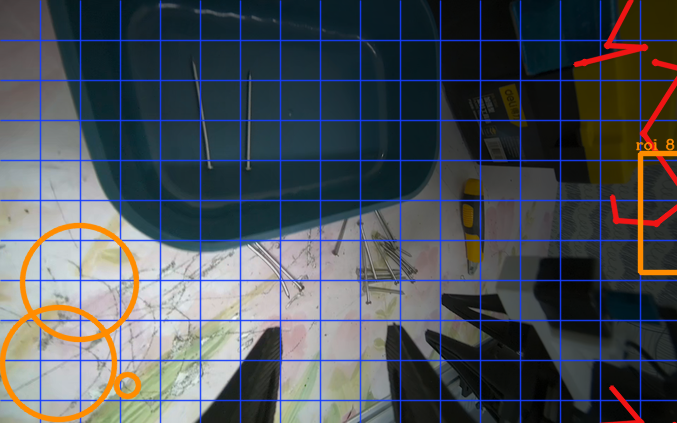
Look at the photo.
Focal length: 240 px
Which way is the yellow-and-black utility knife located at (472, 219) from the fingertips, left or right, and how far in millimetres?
right by 209 mm
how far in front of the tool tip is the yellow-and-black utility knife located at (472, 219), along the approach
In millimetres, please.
approximately 248 mm
